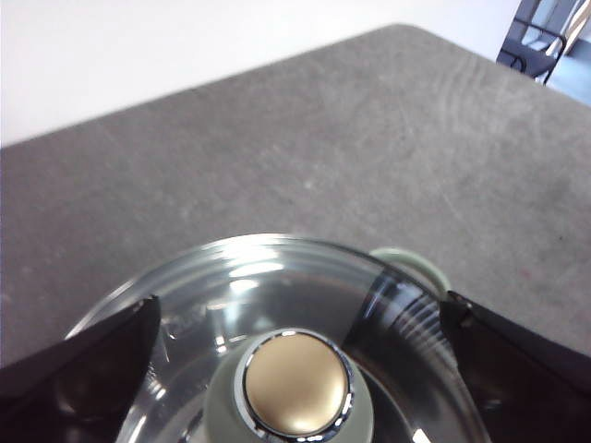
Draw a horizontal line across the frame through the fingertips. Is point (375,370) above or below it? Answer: below
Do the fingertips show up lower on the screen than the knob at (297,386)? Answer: no
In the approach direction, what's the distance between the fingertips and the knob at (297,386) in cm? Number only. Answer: 1.4
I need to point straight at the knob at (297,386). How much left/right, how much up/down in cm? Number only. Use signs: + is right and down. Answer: [-0.2, 4.4]
